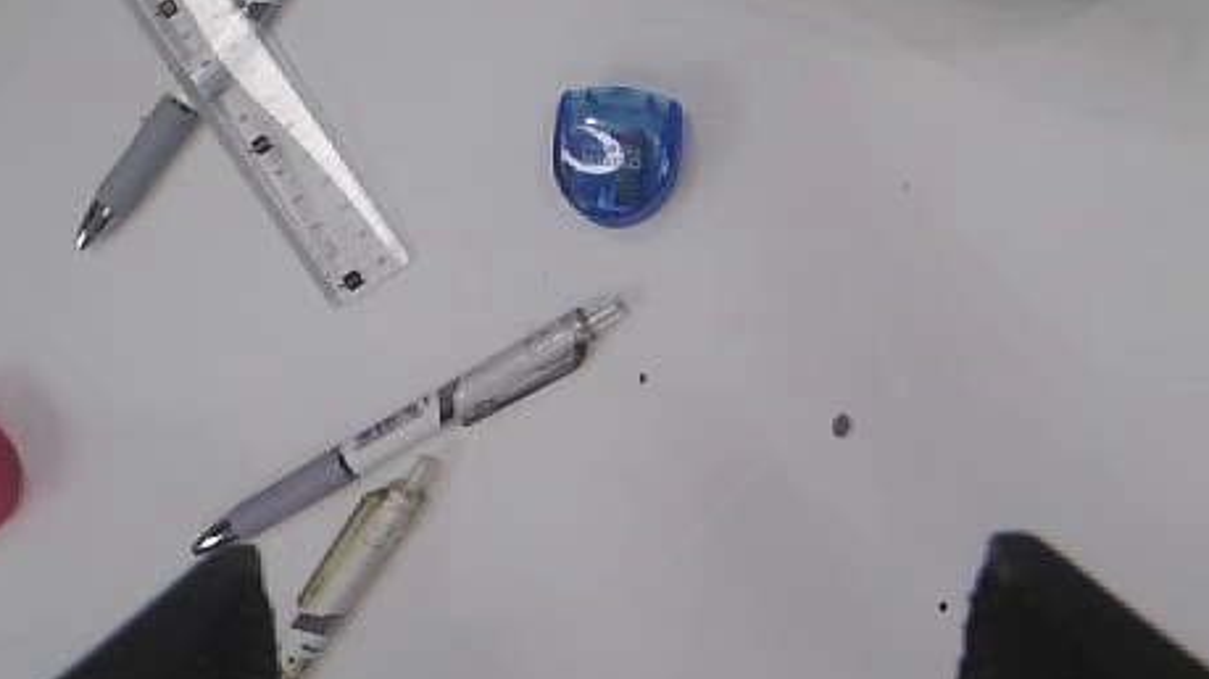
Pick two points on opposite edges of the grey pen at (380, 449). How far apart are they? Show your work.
Actual size ≈ 15.0 cm
Opposite edges: (200, 552), (626, 310)
Size in the image = √((626 − 200)² + (552 − 310)²) = 490 px
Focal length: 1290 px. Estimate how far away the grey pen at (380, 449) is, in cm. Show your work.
Distance from the camera = focal length × actual size ÷ size in the image = 1290 × 15.0 ÷ 490 = 39.5 cm
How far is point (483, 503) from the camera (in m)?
0.39
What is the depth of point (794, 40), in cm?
38.5
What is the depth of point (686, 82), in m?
0.39
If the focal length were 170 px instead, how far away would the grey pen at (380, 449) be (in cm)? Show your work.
Distance from the camera = focal length × actual size ÷ size in the image = 170 × 15.0 ÷ 490 = 5.2 cm
